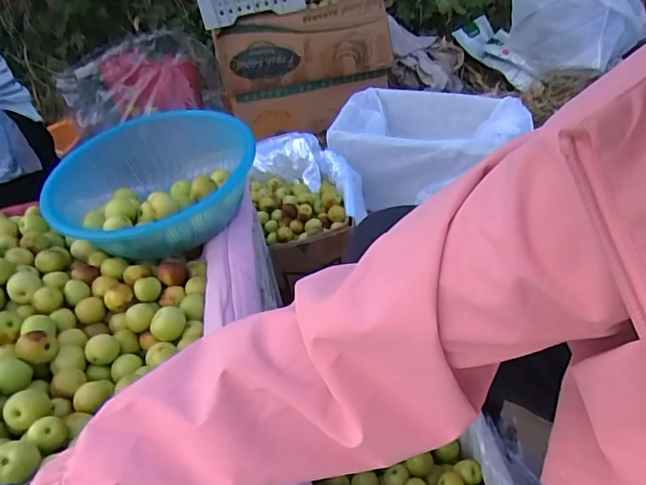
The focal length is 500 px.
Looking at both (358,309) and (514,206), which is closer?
(514,206)

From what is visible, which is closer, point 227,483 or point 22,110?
point 227,483

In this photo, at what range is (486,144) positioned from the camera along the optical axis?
1.121 metres

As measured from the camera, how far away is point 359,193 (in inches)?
45.64

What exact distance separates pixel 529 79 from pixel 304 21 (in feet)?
2.947

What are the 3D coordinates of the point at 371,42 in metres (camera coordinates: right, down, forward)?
(0.158, -0.638, 1.615)

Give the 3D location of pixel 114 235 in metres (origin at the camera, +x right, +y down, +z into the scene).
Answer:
(-0.239, -0.008, 0.597)

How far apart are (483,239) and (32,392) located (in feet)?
1.447

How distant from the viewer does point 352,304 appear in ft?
0.920

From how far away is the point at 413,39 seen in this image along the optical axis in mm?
1927

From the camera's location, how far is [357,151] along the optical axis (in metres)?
1.254

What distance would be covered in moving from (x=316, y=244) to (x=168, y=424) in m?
0.702

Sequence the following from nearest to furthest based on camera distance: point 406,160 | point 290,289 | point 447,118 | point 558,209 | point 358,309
point 558,209
point 358,309
point 290,289
point 406,160
point 447,118

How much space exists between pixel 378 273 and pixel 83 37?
7.189ft

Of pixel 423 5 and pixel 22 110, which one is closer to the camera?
pixel 22 110

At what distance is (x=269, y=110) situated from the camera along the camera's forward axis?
1703 millimetres

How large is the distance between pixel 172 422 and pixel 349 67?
153.8 centimetres

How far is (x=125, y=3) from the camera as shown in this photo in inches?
82.88

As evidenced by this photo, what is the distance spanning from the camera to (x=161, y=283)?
63.9 cm

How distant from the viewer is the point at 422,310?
249 mm

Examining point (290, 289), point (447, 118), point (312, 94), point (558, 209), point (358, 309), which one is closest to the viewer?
point (558, 209)

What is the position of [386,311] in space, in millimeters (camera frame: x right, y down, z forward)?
(34, 36, 262)

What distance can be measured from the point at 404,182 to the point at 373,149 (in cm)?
11.3
